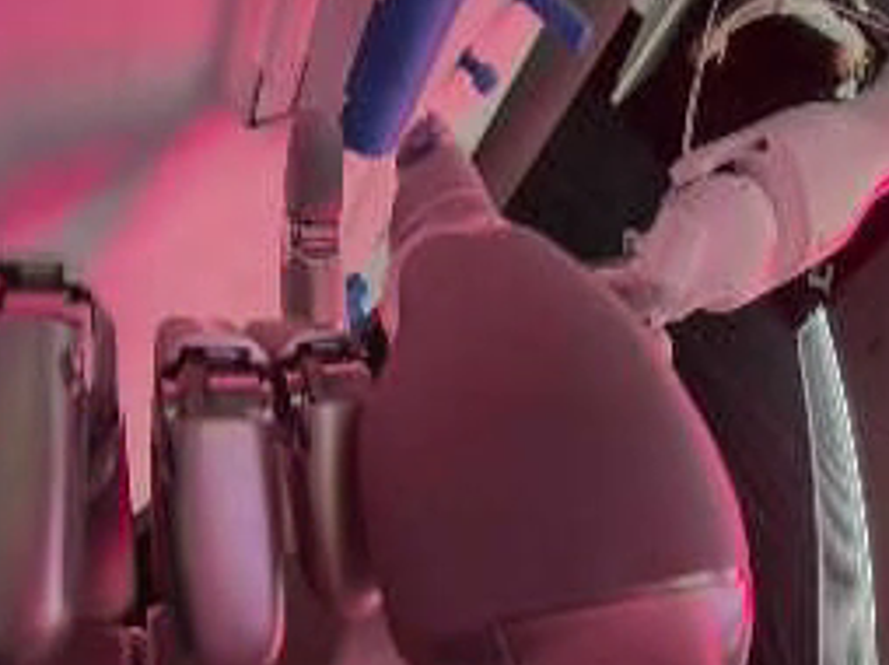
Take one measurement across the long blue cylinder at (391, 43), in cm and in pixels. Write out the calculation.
Physical size ≈ 2.5 cm
Endpoints: (362, 31), (436, 63)
Size in pixels = √((436 − 362)² + (63 − 31)²) = 81 px
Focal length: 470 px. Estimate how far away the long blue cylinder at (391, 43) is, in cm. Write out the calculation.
Depth = focal length × physical size ÷ size in pixels = 470 × 2.5 ÷ 81 = 14.5 cm
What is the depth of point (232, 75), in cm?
13.0
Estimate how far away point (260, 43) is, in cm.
11.9
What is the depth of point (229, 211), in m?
0.169
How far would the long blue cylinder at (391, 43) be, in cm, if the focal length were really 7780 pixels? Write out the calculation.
Depth = focal length × physical size ÷ size in pixels = 7780 × 2.5 ÷ 81 = 240.1 cm
